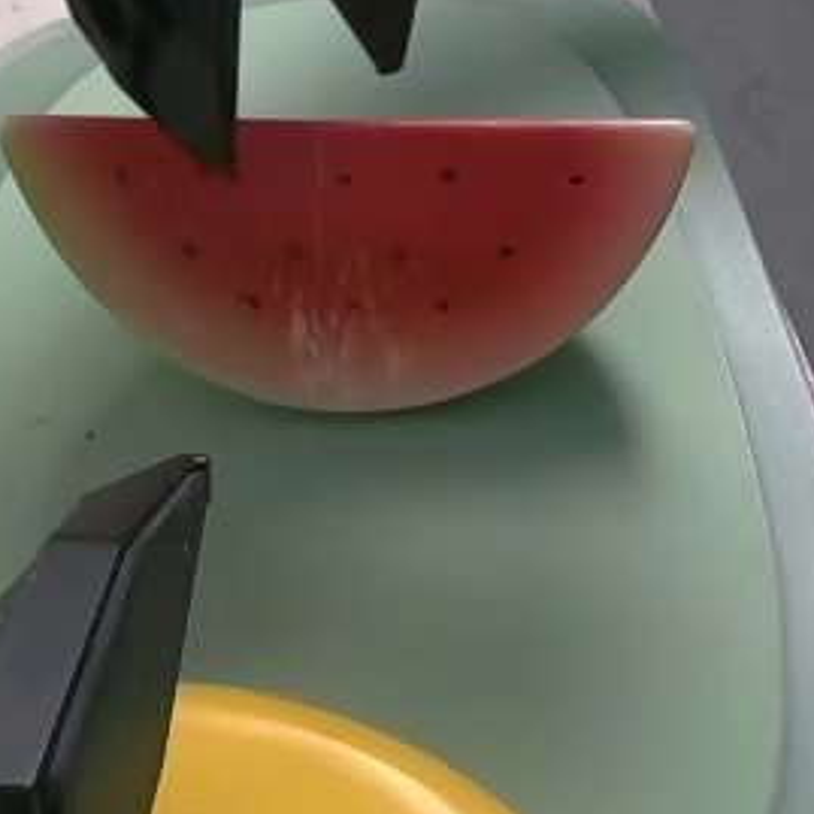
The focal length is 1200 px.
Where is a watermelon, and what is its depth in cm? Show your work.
Location: (376, 264)
Endpoints: (66, 261), (632, 267)
Apparent span = sqrt((632 - 66)**2 + (267 - 261)**2) = 566 px
True span ~ 10.7 cm
Distance = focal length * true span / apparent span = 1200 * 10.7 / 566 = 22.7 cm
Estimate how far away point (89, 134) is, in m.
0.21
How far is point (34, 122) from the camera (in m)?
0.21
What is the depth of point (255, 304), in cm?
22.7
